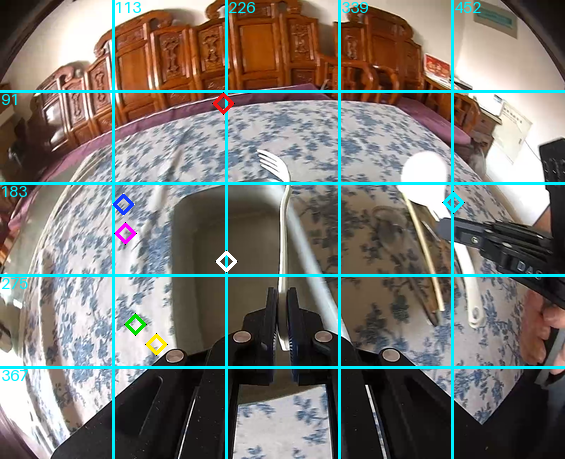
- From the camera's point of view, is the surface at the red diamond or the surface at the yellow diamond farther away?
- The surface at the red diamond, I'd say.
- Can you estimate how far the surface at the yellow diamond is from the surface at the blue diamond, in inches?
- roughly 10 in
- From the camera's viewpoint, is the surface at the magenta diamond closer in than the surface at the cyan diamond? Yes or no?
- yes
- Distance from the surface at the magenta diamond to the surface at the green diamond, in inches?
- Close to 6 in.
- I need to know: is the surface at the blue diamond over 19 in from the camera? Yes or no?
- no
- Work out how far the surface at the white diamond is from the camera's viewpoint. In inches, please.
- Close to 9 in.
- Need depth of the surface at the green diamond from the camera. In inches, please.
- Roughly 7 in.
